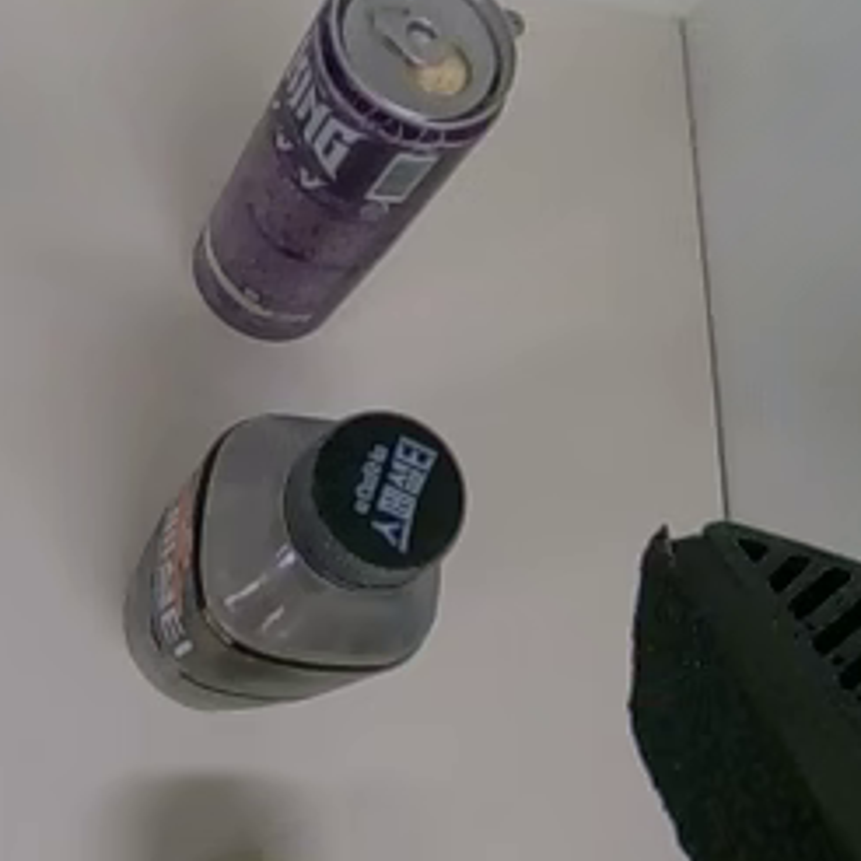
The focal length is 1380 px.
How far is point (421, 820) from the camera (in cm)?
46.9
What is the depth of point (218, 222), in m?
0.472
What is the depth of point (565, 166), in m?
0.566
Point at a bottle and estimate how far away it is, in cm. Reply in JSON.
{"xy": [288, 568], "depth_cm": 33.6}
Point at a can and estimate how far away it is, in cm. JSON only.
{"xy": [397, 78], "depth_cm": 36.9}
